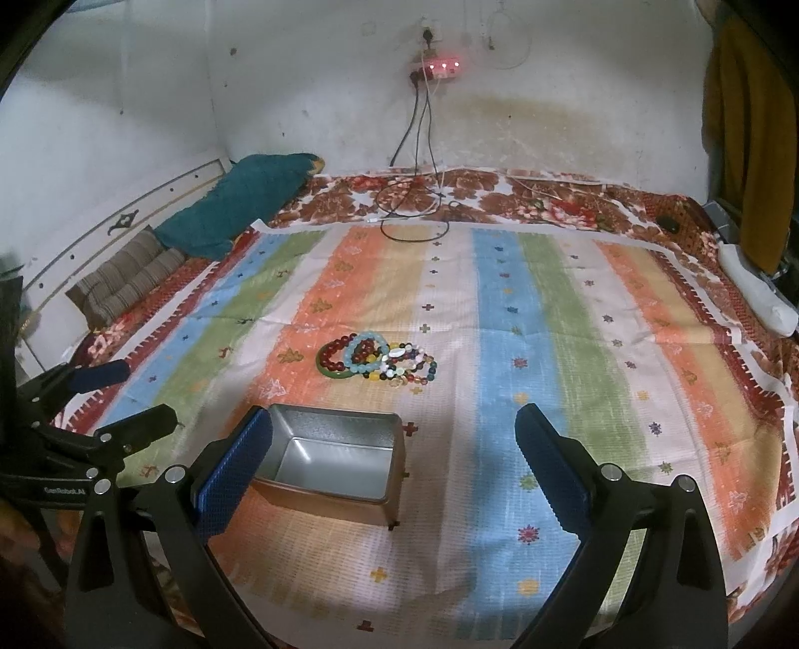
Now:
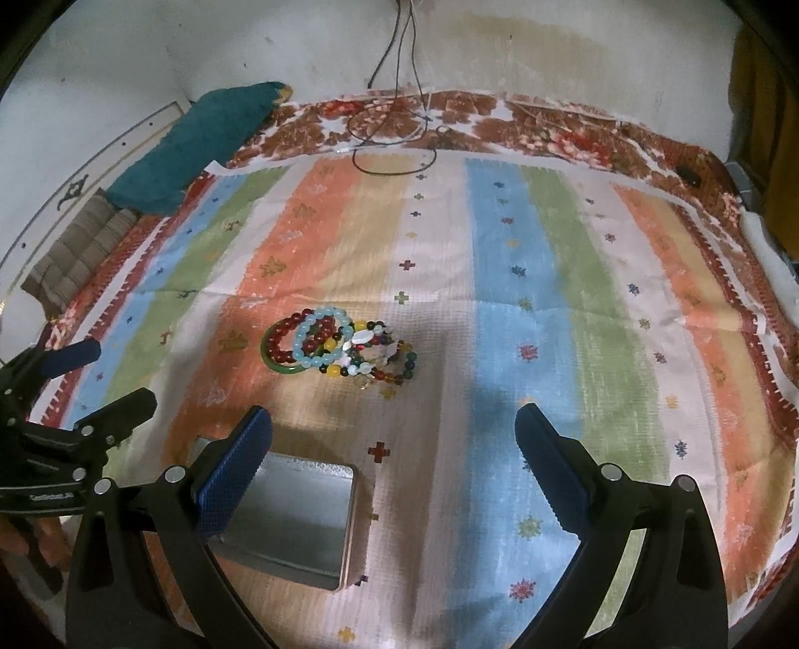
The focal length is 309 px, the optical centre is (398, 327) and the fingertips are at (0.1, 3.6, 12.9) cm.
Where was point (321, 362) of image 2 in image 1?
[365, 369]
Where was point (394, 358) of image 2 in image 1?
[421, 366]
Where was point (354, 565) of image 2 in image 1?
[391, 508]
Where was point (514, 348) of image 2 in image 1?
[508, 359]
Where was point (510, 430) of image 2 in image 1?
[508, 413]
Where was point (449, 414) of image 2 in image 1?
[461, 402]
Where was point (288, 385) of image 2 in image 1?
[337, 385]
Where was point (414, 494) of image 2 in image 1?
[436, 457]
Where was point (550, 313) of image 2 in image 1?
[536, 336]
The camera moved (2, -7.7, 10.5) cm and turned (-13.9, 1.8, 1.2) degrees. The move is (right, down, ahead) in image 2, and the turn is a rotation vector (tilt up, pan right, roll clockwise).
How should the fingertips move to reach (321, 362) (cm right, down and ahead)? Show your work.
Same point in image 1: (365, 369)
Lens distortion: small
With the camera's turn undone = (365, 369) rotated by (13.9, -1.8, -1.2) degrees = (355, 294)
Parallax in y = 294 - 362 = -68 px
Pixels from centre = 294 - 327 = -33 px
Depth = (focal length * move down - pixels from centre * move ahead) / parallax = (309 * (-7.7) - (-33) * 10.5) / (-68) = (-2379.3 - (-346.5)) / (-68) = -2032.8 / (-68) = 29.9 cm
Right of the camera ~ -7.6 cm
Down from the camera ~ 3.5 cm
From the fingertips = (right, down, depth) - fingertips = (-7.6, 3.5, 29.9) - (0.1, 3.6, 12.9) = (-7.7, -0.1, 17.0) cm
Between the fingers? no
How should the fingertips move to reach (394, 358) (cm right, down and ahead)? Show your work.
Same point in image 1: (421, 366)
Lens distortion: small
With the camera's turn undone = (421, 366) rotated by (13.9, -1.8, -1.2) degrees = (411, 290)
Parallax in y = 290 - 358 = -68 px
Pixels from centre = 290 - 327 = -37 px
Depth = (focal length * move down - pixels from centre * move ahead) / parallax = (309 * (-7.7) - (-37) * 10.5) / (-68) = (-2379.3 - (-388.5)) / (-68) = -1990.8 / (-68) = 29.3 cm
Right of the camera = (x - centre x) * depth / focal length = (394 - 398) * 29.3 / 309 = -0.4 cm
Down from the camera = (y - centre y) * depth / focal length = (358 - 327) * 29.3 / 309 = 2.9 cm
From the fingertips = (right, down, depth) - fingertips = (-0.4, 2.9, 29.3) - (0.1, 3.6, 12.9) = (-0.5, -0.7, 16.4) cm
Between the fingers? no
